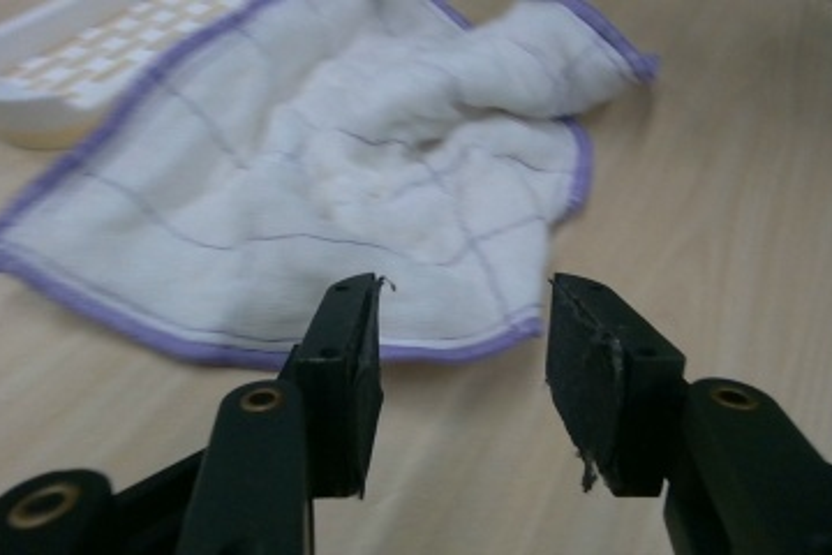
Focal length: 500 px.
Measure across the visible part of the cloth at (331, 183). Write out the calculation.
Real size: about 21.9 cm
Endpoints: (33, 183), (588, 183)
Size in the image = 588 - 33 = 555 px
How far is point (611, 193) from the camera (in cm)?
22.1
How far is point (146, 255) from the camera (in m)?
0.19
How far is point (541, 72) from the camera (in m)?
0.23
